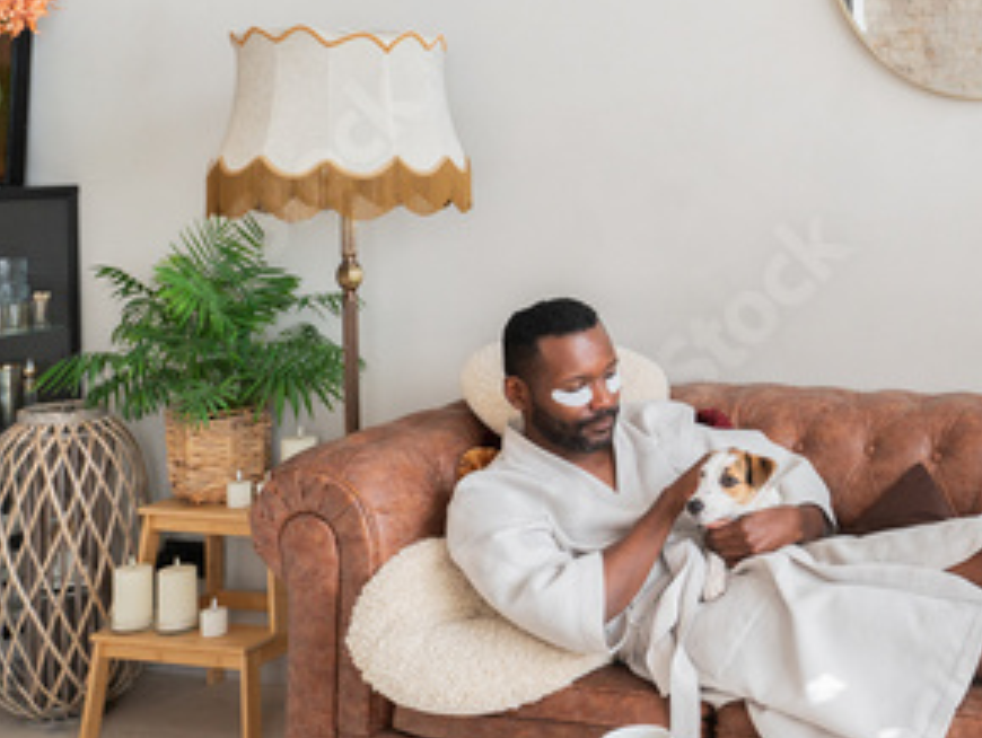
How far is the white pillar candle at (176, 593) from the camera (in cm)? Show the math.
Opposite edges: (177, 561), (176, 633)
Real size ≈ 16.3 cm
Size in the image = √((177 - 176)² + (633 - 561)²) = 72 px
Focal length ≈ 1450 px
Depth = focal length · real size / size in the image = 1450 · 16.3 / 72 = 328.3 cm
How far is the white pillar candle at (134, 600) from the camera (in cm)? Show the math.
Opposite edges: (132, 560), (131, 632)
Real size ≈ 16.2 cm
Size in the image = √((132 - 131)² + (632 - 560)²) = 72 px
Depth = focal length · real size / size in the image = 1450 · 16.2 / 72 = 326.2 cm
